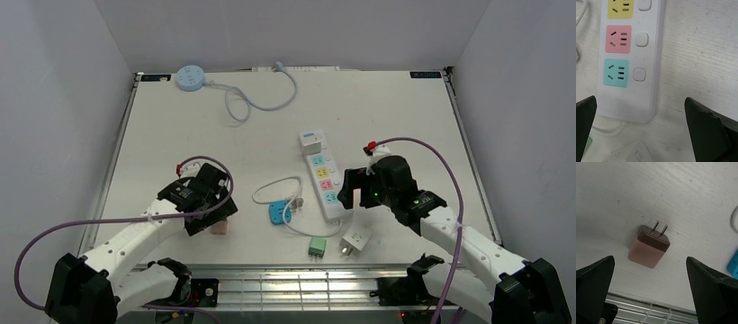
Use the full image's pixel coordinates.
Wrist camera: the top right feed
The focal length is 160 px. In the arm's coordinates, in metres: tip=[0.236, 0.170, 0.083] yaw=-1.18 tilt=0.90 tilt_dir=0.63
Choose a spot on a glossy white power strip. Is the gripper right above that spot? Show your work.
Glossy white power strip: pixel (650, 26)
Going straight down, the gripper lands at: (651, 96)
Gap right in the picture ≈ 0.001 m
Gap up in the picture ≈ 0.083 m
Picture right, in the arm's axes = (cos(yaw), sin(yaw)) = (cos(-1.18), sin(-1.18)) = (0.381, -0.925)
Picture up, in the arm's axes = (-sin(yaw), cos(yaw)) = (0.925, 0.381)
Move = gap right * picture right + gap up * picture up = 0.001 * (0.381, -0.925) + 0.083 * (0.925, 0.381) = (0.077, 0.031) m
Goal = tip + move = (0.236, 0.170) + (0.077, 0.031) = (0.313, 0.201) m
Length of the move = sqrt(0.077^2 + 0.031^2) = 0.083 m
Lined up (within 0.02 m)? 0.083 >= 0.02, so no
